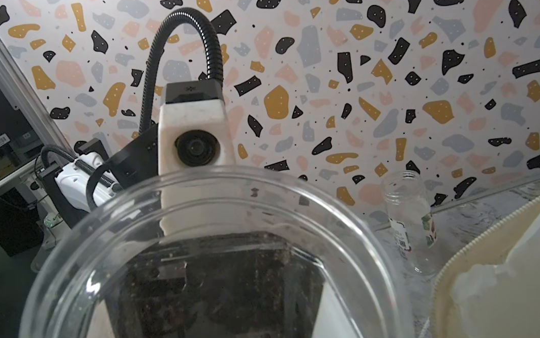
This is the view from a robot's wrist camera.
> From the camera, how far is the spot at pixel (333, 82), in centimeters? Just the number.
70.9
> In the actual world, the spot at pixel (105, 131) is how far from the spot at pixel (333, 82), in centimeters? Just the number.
50.4
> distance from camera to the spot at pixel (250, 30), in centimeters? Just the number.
66.5
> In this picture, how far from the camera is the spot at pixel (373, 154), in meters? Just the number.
0.772
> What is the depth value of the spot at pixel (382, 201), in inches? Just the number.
32.2
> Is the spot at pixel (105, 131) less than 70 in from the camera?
Yes
